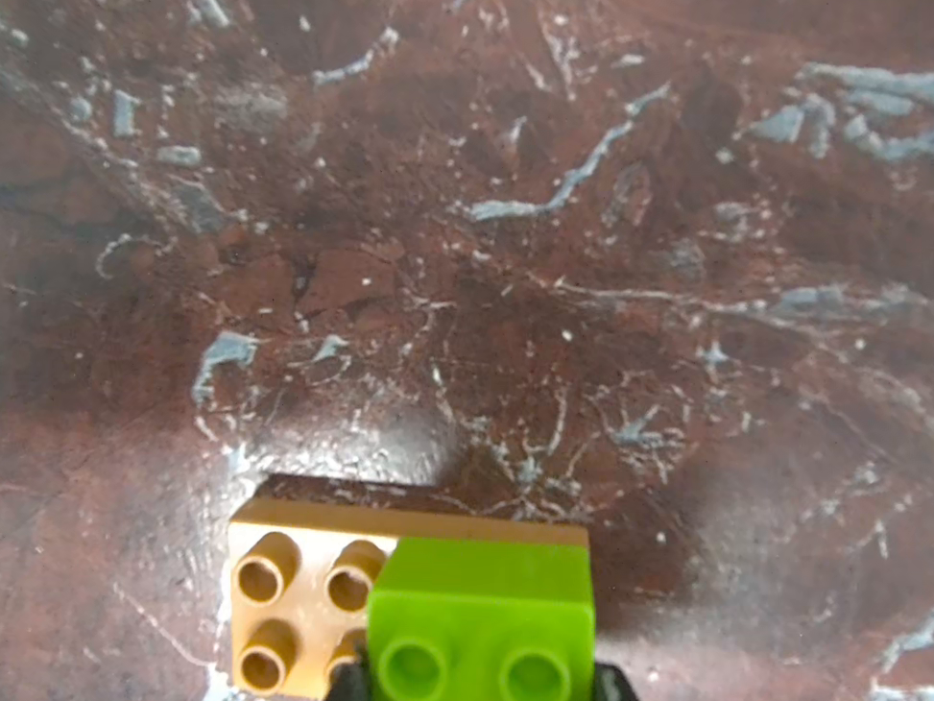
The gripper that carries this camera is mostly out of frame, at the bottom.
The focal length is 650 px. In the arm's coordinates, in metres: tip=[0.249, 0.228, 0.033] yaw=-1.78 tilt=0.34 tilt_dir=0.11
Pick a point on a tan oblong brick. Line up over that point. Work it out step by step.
Tan oblong brick: pixel (294, 610)
Spot straight below the gripper: (480, 696)
Gap right in the image: about -0.036 m
Gap up in the image: about 0.001 m
Image right, in the arm's axes = (cos(yaw), sin(yaw)) = (cos(-1.78), sin(-1.78)) = (-0.208, -0.978)
Image up, in the arm's axes = (-sin(yaw), cos(yaw)) = (0.978, -0.208)
Move = gap right * image right + gap up * image up = -0.036 * (-0.208, -0.978) + 0.001 * (0.978, -0.208) = (0.008, 0.035) m
Goal = tip + move = (0.249, 0.228) + (0.008, 0.035) = (0.257, 0.263) m
Distance to move = sqrt(0.008^2 + 0.035^2) = 0.036 m
Lined up to begin with (within 0.02 m)? 0.036 >= 0.02, so no
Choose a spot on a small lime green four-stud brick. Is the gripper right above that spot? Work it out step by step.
Small lime green four-stud brick: pixel (483, 658)
Spot straight below the gripper: (480, 696)
Gap right in the image: about 0.001 m
Gap up in the image: about 0.009 m
Image right, in the arm's axes = (cos(yaw), sin(yaw)) = (cos(-1.78), sin(-1.78)) = (-0.208, -0.978)
Image up, in the arm's axes = (-sin(yaw), cos(yaw)) = (0.978, -0.208)
Move = gap right * image right + gap up * image up = 0.001 * (-0.208, -0.978) + 0.009 * (0.978, -0.208) = (0.009, -0.003) m
Goal = tip + move = (0.249, 0.228) + (0.009, -0.003) = (0.258, 0.225) m
Distance to move = sqrt(0.009^2 + (-0.003)^2) = 0.009 m
Lined up (within 0.02 m)? 0.009 < 0.02, so yes
